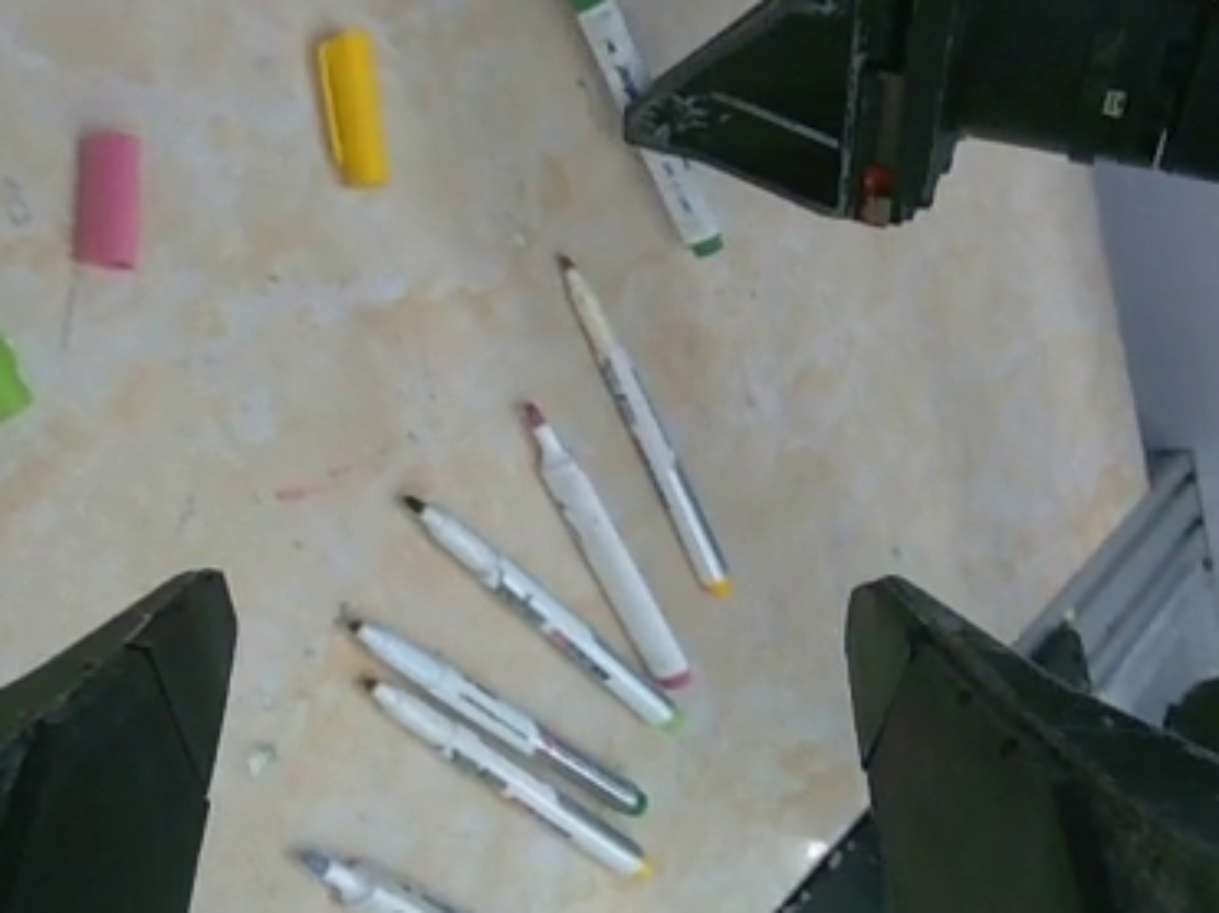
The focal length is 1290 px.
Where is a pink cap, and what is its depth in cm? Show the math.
Position in the image: (106, 205)
Opposite edges: (106, 133), (106, 267)
Span in the image = 267 - 133 = 134 px
Real span ≈ 3.1 cm
Depth = focal length · real span / span in the image = 1290 · 3.1 / 134 = 29.8 cm
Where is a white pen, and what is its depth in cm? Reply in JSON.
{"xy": [376, 894], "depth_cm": 33.7}
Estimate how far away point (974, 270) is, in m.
0.609
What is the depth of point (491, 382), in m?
0.386
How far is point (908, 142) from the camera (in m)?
0.343
